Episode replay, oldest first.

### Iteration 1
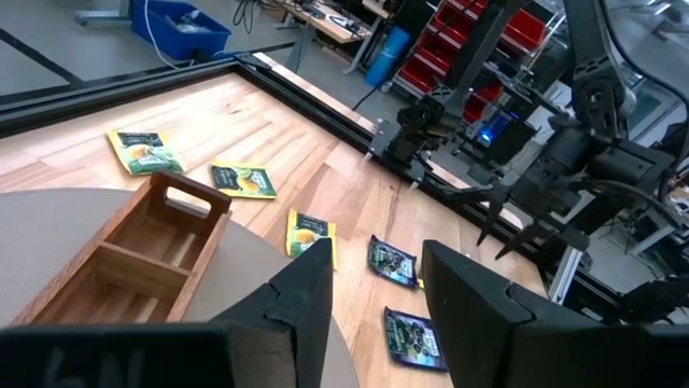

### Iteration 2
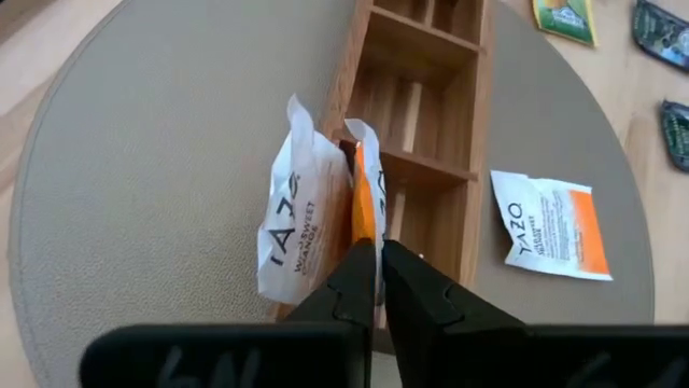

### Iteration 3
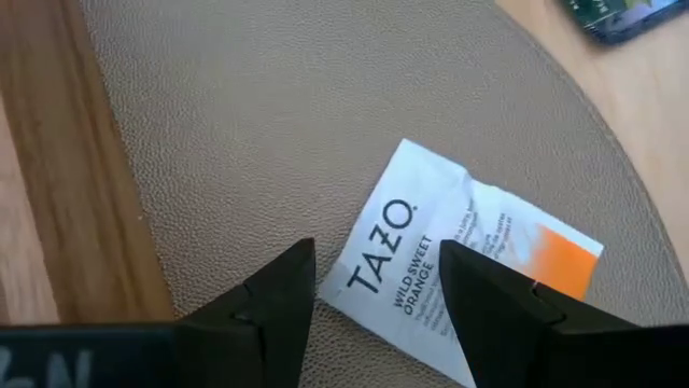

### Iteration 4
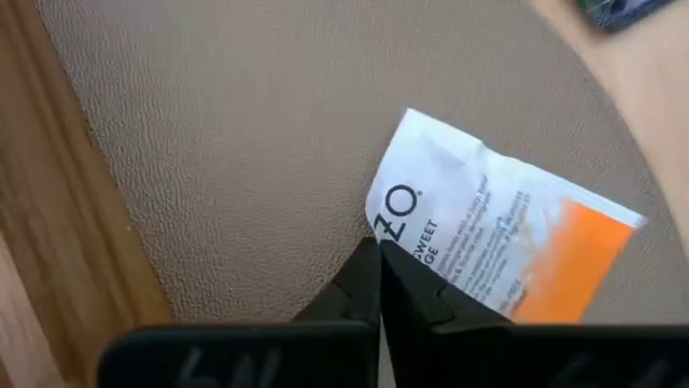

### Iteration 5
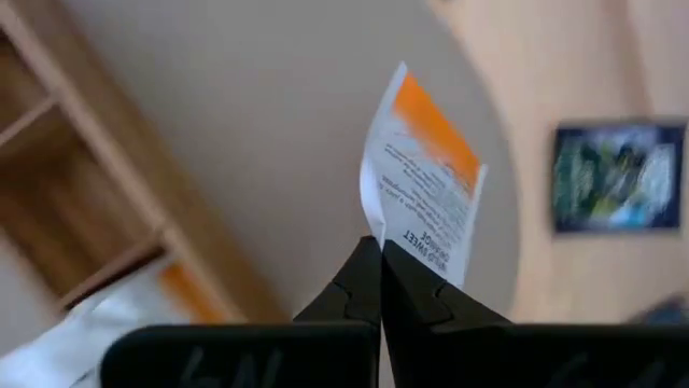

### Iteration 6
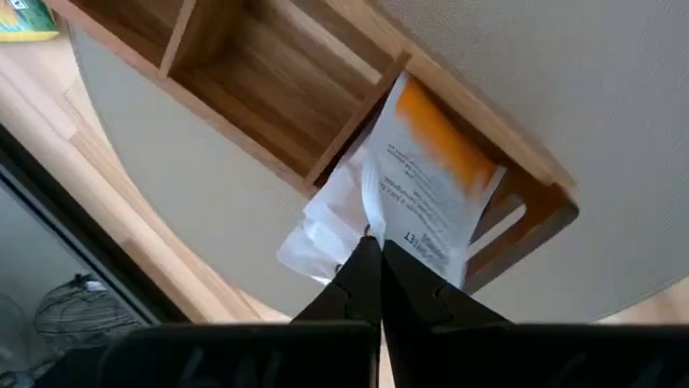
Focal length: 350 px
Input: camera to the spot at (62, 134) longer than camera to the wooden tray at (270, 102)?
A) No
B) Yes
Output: B) Yes
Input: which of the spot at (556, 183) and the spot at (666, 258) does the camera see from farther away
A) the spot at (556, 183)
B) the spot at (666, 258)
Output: B) the spot at (666, 258)
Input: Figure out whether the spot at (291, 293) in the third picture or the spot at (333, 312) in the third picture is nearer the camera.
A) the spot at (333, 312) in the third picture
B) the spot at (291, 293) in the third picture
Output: B) the spot at (291, 293) in the third picture
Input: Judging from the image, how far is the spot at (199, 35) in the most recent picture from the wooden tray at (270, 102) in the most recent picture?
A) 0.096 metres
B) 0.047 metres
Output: B) 0.047 metres
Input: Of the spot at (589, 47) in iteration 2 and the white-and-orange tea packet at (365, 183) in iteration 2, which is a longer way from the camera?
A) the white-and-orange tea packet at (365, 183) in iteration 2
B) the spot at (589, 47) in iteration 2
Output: B) the spot at (589, 47) in iteration 2
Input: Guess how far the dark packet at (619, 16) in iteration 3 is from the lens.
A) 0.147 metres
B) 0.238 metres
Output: A) 0.147 metres
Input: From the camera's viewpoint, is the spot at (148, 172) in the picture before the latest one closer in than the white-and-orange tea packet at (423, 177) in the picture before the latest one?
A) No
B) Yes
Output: A) No
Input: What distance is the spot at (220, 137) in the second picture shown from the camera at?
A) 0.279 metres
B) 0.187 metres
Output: B) 0.187 metres
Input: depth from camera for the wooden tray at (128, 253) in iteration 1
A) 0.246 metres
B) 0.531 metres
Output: A) 0.246 metres
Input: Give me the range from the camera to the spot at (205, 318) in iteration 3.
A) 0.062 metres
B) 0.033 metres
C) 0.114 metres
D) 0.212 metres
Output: A) 0.062 metres
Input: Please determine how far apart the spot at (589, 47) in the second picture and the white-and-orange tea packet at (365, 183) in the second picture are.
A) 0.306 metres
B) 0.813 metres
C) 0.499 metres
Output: A) 0.306 metres
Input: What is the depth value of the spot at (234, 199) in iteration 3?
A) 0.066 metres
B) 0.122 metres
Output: B) 0.122 metres
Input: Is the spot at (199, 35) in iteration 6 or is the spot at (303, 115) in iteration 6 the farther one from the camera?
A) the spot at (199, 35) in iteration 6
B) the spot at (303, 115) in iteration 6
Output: B) the spot at (303, 115) in iteration 6
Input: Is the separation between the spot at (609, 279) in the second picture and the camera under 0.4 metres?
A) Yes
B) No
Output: A) Yes
